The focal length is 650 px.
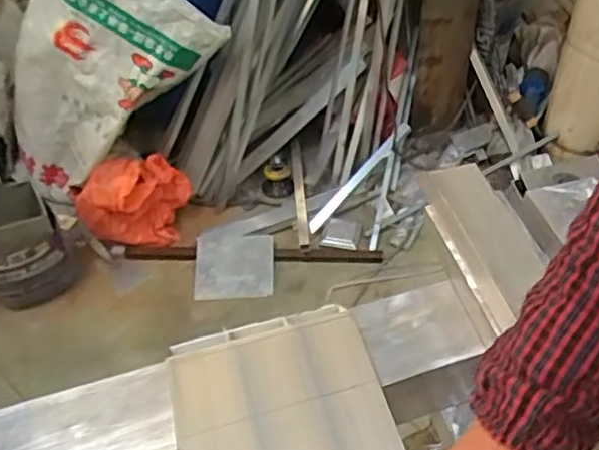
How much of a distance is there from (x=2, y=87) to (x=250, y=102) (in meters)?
0.615

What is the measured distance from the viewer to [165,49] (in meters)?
1.549

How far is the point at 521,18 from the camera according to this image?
197.8cm

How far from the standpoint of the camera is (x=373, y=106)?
6.121 feet

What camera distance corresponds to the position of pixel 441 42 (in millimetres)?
1760

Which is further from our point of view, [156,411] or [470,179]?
[470,179]

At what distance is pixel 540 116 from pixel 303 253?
2.600 feet

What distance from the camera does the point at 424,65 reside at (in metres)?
1.826

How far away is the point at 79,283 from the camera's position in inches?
66.36

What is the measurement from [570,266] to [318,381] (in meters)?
0.274

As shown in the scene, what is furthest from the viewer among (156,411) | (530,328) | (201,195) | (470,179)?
(201,195)

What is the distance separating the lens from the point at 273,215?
179.7 centimetres

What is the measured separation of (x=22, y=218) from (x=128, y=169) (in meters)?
0.262

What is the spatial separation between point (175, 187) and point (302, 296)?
0.455 metres

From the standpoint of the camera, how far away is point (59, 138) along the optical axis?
1756 millimetres

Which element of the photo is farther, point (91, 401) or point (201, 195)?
point (201, 195)

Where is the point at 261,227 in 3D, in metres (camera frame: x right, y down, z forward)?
(-0.091, 0.006, 1.766)

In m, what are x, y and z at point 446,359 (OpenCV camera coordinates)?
(0.153, 0.137, 0.649)

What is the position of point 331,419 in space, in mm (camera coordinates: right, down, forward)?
(31, 170, 572)

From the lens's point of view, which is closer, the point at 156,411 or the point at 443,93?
the point at 156,411

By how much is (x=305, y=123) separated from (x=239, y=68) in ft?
0.825

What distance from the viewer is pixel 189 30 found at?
152.8cm

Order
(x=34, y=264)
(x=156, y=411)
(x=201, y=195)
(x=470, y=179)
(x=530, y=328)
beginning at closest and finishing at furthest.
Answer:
(x=530, y=328)
(x=156, y=411)
(x=470, y=179)
(x=34, y=264)
(x=201, y=195)
